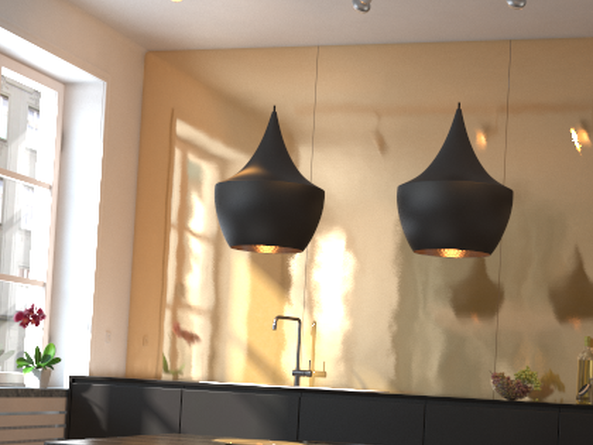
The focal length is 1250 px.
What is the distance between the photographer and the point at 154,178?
727cm

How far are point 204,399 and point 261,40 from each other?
2059mm

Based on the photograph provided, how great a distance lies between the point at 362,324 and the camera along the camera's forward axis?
22.2 ft

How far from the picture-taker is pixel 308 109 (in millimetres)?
7023

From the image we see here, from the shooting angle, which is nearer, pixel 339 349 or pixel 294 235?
pixel 294 235

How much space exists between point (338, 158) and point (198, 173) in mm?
833

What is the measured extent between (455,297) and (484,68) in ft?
4.04

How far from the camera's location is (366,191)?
685 cm

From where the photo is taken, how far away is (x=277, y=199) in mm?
4472

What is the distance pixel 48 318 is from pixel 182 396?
3.28 ft

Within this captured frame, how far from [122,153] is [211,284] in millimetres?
896

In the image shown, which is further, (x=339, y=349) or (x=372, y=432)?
(x=339, y=349)

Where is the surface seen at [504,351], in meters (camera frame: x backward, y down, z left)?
(-6.50, 0.67, -1.09)

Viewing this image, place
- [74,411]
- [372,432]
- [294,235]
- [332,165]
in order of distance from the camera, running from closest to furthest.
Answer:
[294,235]
[372,432]
[74,411]
[332,165]

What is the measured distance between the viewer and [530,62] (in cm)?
666

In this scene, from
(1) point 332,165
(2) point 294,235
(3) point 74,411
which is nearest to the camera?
(2) point 294,235

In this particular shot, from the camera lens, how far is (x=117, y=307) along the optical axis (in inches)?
278

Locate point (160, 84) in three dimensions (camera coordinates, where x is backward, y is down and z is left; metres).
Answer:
(-7.33, -0.80, 0.79)

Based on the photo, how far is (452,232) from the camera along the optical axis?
14.0ft

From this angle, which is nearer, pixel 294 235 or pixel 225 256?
pixel 294 235

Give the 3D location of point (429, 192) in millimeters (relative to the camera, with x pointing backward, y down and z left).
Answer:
(-4276, -99, -455)

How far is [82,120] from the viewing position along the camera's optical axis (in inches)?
273

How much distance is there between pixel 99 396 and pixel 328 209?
1612mm
